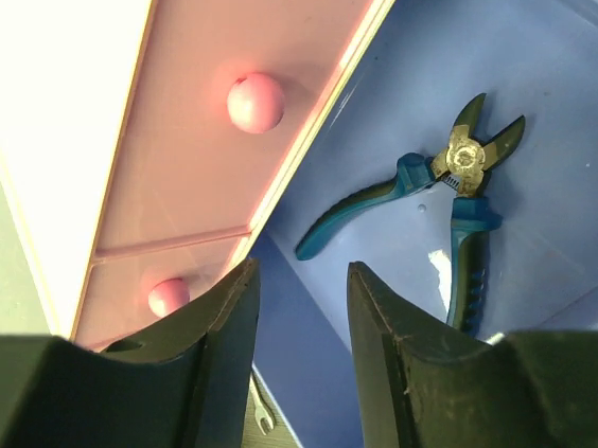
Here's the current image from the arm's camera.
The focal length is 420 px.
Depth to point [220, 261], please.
Point [220, 261] sits 21.2 centimetres from the camera.
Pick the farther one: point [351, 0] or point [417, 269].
Comparing point [351, 0] with point [417, 269], the object at greater depth is point [417, 269].
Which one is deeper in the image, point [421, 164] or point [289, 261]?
Of point [289, 261] and point [421, 164], the camera is farther from point [289, 261].
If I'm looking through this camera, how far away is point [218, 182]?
The camera is separated from point [218, 182] by 16.5 centimetres.
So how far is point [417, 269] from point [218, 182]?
Measured in 3D, the distance from point [417, 269] to point [218, 182] is 12.3 centimetres.
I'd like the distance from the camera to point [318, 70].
Looking through the camera, point [318, 70] is about 14.7 centimetres away.
